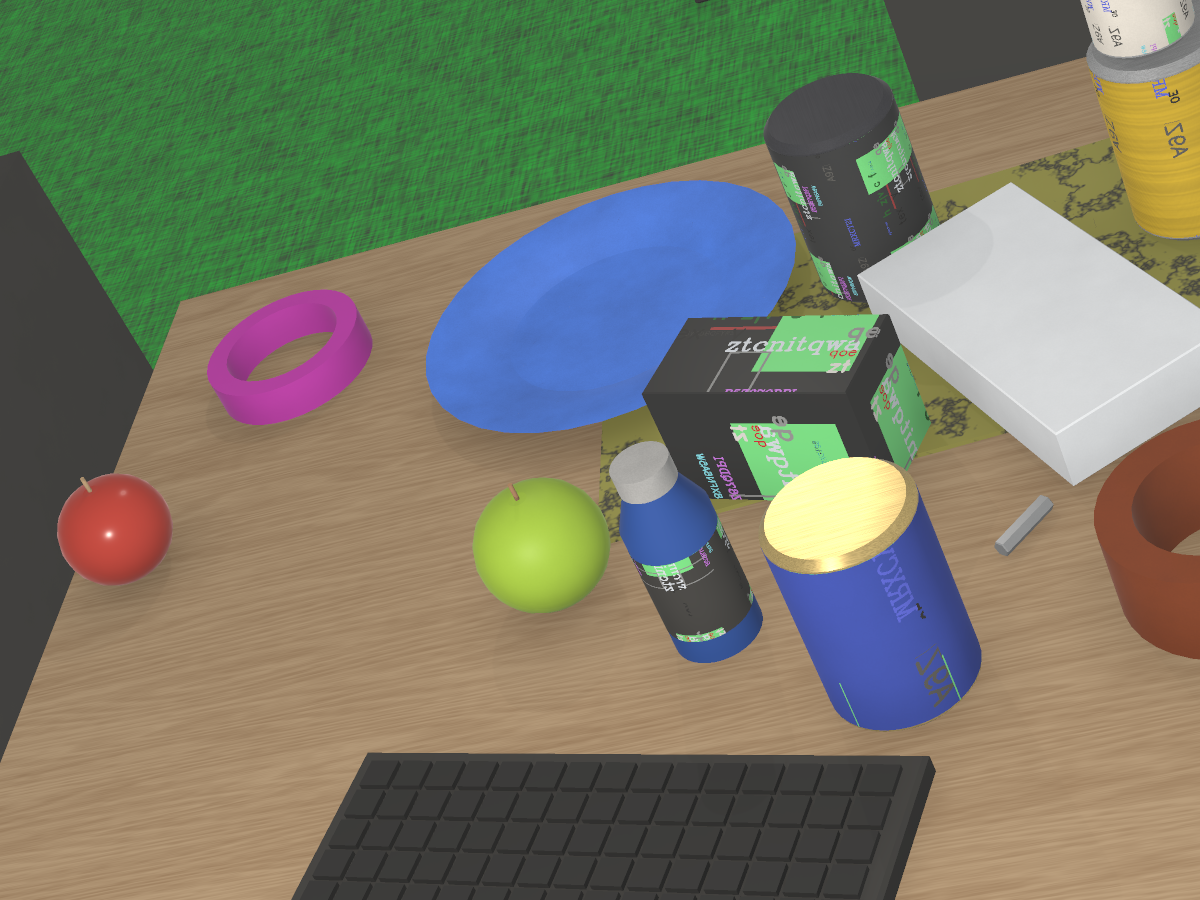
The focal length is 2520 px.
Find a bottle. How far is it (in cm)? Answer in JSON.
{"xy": [683, 556], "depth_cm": 119.4}
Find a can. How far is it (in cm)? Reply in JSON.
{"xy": [871, 593], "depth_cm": 109.5}
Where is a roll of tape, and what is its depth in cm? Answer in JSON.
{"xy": [301, 380], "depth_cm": 153.9}
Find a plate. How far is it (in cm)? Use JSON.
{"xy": [603, 303], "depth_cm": 150.7}
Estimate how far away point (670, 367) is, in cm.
130.1
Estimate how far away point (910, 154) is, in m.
1.378
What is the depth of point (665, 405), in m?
1.293
